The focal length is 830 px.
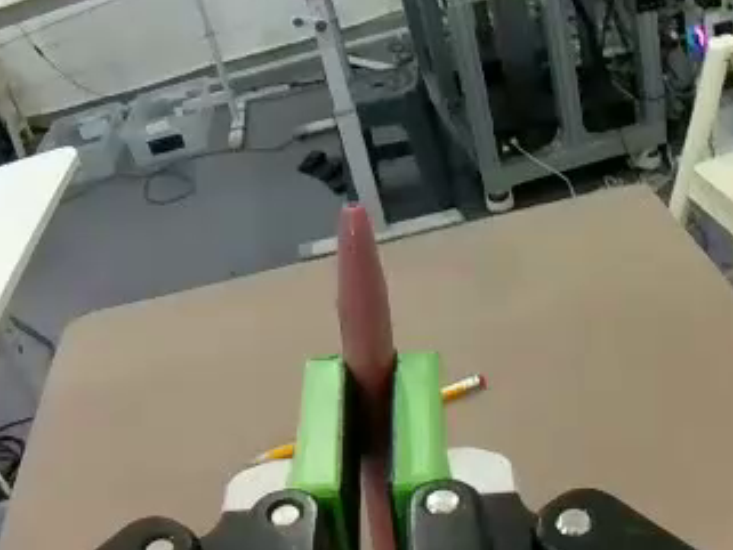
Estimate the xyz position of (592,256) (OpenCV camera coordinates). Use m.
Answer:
(0.200, -0.014, 0.715)

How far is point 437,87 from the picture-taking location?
2.741 meters

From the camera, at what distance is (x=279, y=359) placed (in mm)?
697

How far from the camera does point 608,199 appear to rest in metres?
0.788

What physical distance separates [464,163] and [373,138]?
39.3 cm

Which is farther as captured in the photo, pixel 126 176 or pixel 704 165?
pixel 126 176

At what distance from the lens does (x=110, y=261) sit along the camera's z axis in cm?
297.0

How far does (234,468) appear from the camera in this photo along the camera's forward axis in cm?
60.0

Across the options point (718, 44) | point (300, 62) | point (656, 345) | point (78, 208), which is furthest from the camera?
point (300, 62)

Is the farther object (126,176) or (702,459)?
(126,176)

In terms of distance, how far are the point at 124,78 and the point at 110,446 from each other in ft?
12.598

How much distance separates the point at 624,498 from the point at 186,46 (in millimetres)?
3989

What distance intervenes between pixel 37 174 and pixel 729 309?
98.6cm

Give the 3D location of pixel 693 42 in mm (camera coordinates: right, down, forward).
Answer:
(1079, -748, 2505)

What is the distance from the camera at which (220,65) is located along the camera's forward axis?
3.757 metres

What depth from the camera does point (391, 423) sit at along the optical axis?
151mm

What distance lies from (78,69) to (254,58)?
3.081 feet

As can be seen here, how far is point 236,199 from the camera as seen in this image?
3155 millimetres

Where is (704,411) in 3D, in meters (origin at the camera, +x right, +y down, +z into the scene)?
(0.232, 0.098, 0.536)

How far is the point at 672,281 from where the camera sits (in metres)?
0.658

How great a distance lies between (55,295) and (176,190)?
0.749 m

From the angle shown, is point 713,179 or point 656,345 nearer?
point 656,345

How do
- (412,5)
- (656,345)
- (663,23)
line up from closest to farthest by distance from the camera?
1. (656,345)
2. (663,23)
3. (412,5)
